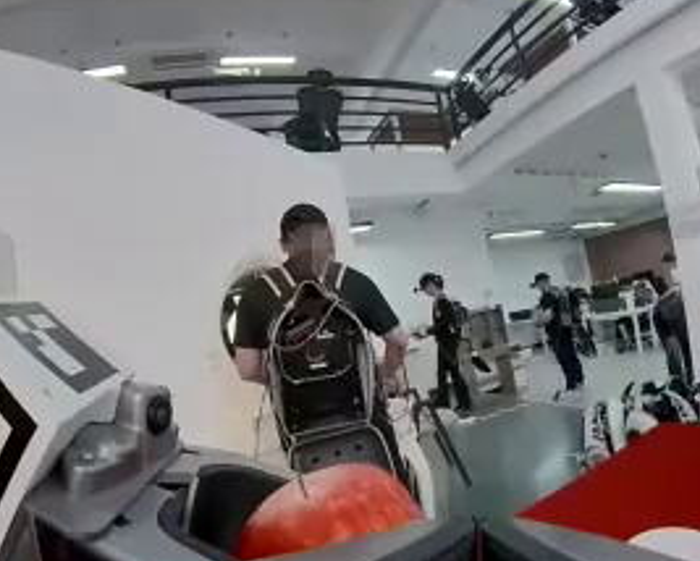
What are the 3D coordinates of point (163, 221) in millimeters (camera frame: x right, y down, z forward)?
(-879, -280, 1927)

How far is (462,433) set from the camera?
10.994 ft

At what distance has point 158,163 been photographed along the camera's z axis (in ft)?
6.433

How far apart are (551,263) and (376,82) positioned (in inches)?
141.72

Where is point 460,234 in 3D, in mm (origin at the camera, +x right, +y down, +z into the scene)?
(1540, -685, 5561)

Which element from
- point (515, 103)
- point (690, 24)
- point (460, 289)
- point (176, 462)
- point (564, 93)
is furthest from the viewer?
point (460, 289)

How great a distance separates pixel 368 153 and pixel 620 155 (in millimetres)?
2877

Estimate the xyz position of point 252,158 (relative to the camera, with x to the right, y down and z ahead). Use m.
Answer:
(-0.528, -0.642, 2.189)

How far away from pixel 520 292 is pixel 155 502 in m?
5.813

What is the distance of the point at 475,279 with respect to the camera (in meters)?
5.453

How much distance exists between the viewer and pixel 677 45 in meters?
1.657

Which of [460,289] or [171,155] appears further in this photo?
[460,289]

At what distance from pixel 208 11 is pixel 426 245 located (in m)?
4.740

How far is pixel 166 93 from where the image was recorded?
377.5 cm

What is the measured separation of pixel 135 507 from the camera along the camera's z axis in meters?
0.155

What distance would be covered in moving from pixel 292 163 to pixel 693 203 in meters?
2.346

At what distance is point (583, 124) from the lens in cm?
277.7

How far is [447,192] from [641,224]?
328.2 centimetres

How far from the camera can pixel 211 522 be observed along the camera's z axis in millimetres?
190

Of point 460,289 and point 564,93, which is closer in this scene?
point 564,93

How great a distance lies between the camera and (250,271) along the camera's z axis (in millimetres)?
2059

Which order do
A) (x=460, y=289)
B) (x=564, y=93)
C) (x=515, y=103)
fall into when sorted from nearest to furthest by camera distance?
(x=564, y=93) < (x=515, y=103) < (x=460, y=289)

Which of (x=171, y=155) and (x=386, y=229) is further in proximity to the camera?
(x=386, y=229)
